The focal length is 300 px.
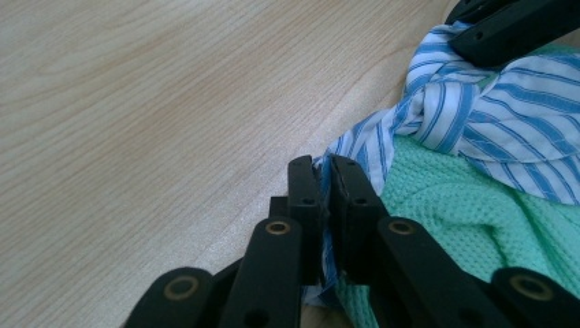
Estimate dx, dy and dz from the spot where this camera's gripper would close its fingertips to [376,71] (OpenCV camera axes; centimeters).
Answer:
(2.9, -4.8, 1.9)

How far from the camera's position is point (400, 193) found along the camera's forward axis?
92 mm

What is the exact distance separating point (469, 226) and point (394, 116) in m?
0.041

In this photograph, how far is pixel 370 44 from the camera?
5.36 inches

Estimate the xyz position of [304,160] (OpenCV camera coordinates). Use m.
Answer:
(0.005, -0.001, 0.097)

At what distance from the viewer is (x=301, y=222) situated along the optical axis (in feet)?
0.244

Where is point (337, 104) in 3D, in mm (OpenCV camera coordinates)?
(20, -25, 125)

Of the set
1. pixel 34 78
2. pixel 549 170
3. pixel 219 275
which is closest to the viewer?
pixel 219 275

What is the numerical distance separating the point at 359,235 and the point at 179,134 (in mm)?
79

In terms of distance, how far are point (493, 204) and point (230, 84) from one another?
104 millimetres

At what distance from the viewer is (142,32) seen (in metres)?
0.130

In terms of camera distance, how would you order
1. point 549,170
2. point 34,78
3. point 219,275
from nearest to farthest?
point 219,275 < point 549,170 < point 34,78

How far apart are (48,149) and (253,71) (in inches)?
3.32

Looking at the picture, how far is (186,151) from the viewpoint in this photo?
11.4 centimetres

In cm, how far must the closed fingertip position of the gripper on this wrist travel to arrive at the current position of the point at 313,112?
3.0

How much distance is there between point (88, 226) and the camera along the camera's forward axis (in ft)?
0.338

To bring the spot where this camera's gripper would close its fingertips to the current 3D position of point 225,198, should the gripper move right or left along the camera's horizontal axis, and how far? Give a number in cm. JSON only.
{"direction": "left", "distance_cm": 3.4}

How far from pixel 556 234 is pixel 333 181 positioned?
69 millimetres

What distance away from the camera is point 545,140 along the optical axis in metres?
0.090

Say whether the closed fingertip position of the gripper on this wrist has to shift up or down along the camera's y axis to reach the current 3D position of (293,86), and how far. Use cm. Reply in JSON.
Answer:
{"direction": "up", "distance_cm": 3.9}

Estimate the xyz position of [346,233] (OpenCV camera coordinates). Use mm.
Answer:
(14, 17, 73)

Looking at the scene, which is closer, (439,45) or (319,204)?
(319,204)

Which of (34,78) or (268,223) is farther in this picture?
(34,78)

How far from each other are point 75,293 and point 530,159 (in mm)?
151

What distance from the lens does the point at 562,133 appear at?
89 mm

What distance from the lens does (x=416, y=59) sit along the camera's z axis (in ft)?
0.346
